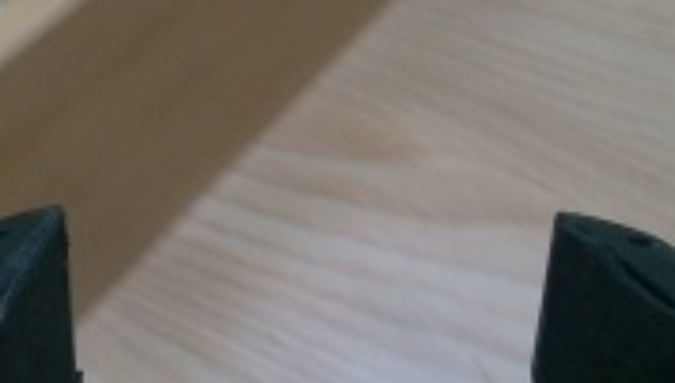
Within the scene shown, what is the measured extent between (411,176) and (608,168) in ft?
0.16

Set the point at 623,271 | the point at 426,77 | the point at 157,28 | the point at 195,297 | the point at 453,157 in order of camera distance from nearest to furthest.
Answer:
the point at 623,271, the point at 157,28, the point at 195,297, the point at 453,157, the point at 426,77

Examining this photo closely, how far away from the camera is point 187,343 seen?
18.5 cm

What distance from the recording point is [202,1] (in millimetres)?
182

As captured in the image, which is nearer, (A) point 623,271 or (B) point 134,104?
(A) point 623,271

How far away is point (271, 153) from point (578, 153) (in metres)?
0.08

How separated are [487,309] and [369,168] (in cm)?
5.1

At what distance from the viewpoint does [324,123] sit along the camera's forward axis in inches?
9.15

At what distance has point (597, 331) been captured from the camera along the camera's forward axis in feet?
0.29

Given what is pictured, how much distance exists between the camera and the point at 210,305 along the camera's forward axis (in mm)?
192

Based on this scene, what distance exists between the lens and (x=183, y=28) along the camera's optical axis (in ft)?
0.59

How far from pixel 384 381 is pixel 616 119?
0.331ft

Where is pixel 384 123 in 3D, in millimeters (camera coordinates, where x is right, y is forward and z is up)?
(12, 232, 18)

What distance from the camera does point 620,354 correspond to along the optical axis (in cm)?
8.5

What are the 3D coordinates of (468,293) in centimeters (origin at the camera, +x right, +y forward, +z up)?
(2.9, 19.3, -2.4)

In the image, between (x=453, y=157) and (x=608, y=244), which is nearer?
(x=608, y=244)

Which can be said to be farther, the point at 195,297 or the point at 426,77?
the point at 426,77

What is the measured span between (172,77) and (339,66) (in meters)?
0.07

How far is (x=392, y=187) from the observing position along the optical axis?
0.21m

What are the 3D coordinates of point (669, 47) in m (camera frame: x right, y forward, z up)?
(0.093, 0.249, 0.040)

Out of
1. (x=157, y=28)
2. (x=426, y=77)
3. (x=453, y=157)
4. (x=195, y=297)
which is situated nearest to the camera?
(x=157, y=28)

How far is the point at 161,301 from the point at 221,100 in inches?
2.05

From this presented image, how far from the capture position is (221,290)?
195mm
